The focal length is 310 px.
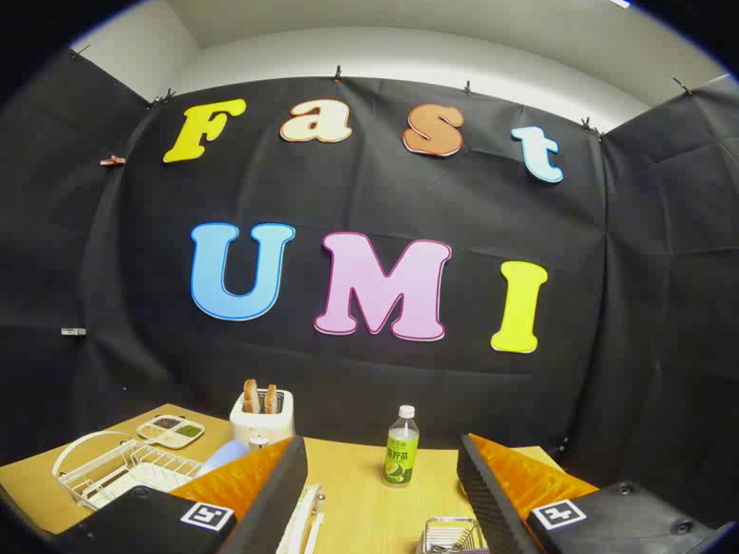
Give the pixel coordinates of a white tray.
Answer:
(299, 539)

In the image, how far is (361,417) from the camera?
2.504ft

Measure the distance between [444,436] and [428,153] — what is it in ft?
3.205

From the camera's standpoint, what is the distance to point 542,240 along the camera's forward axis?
0.860 metres

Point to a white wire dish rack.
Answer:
(118, 467)

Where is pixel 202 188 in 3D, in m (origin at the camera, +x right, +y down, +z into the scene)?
(-0.530, -0.338, 0.860)

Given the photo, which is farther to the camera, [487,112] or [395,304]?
[487,112]

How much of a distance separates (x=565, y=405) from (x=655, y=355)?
36.3 centimetres

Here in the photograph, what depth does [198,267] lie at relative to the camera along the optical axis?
32.23 inches

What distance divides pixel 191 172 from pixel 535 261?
114.7 cm

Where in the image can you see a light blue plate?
(226, 455)

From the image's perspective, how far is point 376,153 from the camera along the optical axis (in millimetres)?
888

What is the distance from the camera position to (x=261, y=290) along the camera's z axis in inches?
31.87

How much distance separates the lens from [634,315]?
692mm

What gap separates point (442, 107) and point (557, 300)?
0.848 metres

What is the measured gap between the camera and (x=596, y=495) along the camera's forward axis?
0.050 m

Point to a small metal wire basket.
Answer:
(445, 550)

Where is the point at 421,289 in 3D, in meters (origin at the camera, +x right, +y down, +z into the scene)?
(0.139, 0.036, 0.819)

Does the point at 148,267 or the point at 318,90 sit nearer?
the point at 148,267

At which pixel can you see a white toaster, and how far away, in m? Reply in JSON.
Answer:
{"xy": [262, 422], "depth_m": 0.481}

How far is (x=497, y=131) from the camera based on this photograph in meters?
0.927

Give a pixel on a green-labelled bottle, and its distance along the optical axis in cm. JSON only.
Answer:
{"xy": [400, 446], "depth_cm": 48.5}
